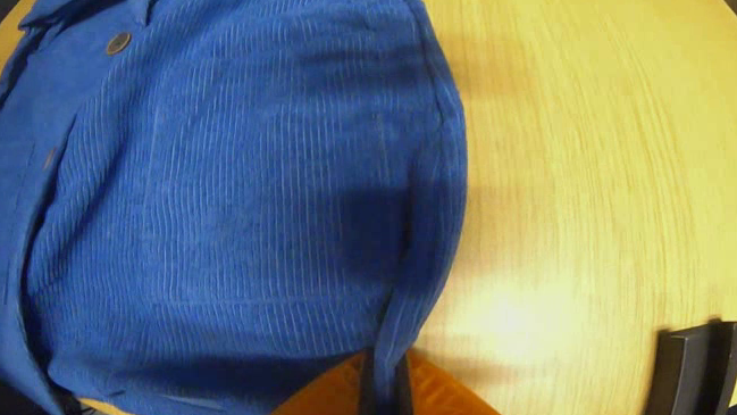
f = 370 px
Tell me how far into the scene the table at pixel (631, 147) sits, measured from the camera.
I'd say 0.141 m.

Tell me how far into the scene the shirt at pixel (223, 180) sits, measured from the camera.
I'd say 0.145 m.

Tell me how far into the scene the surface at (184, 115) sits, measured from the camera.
I'd say 0.154 m.

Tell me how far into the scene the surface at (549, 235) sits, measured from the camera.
I'd say 0.135 m.

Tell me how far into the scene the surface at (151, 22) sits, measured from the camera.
I'd say 0.185 m.

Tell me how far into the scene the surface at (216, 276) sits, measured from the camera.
I'd say 0.136 m.

